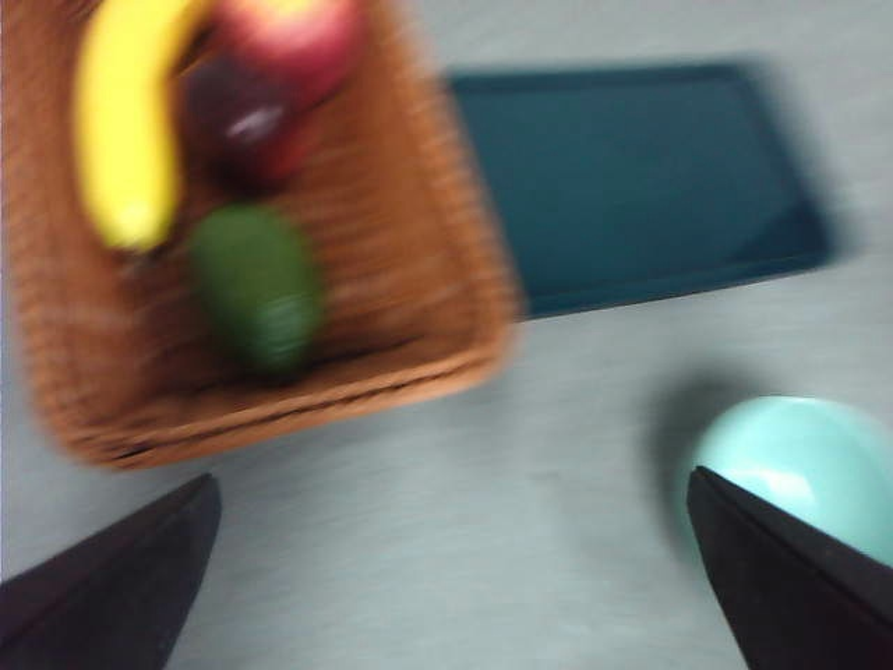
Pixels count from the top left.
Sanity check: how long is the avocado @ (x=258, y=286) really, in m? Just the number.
0.078
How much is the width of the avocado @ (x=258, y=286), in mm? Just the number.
51
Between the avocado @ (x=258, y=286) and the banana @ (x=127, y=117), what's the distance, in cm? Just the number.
10.1
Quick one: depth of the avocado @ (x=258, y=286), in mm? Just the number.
271
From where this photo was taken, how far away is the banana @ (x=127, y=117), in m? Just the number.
0.286
